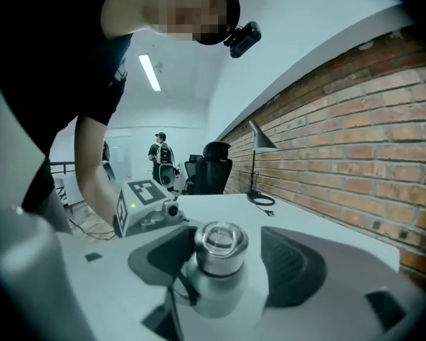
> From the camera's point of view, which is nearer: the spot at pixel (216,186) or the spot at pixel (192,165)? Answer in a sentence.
Out of the spot at pixel (216,186) and the spot at pixel (192,165), closest to the camera is the spot at pixel (216,186).
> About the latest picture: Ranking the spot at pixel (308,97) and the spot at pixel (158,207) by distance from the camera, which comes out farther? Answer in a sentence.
From the camera's viewpoint, the farther of the spot at pixel (308,97) and the spot at pixel (158,207) is the spot at pixel (308,97).
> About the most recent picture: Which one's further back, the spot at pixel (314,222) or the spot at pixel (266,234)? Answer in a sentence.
Of the spot at pixel (314,222) and the spot at pixel (266,234), the one with the larger depth is the spot at pixel (314,222).
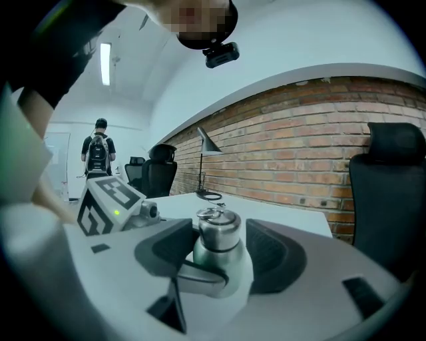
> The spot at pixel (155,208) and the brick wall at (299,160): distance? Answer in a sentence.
The actual distance between the spot at pixel (155,208) and the brick wall at (299,160) is close to 58.5 centimetres.
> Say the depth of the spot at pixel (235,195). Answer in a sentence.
The spot at pixel (235,195) is at a depth of 66.9 centimetres.
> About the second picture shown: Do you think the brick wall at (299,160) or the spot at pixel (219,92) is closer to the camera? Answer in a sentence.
Of the brick wall at (299,160) and the spot at pixel (219,92), nearest the camera position is the brick wall at (299,160).
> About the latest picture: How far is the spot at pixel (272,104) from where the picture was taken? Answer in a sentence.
From where the picture was taken, the spot at pixel (272,104) is about 49.1 centimetres away.
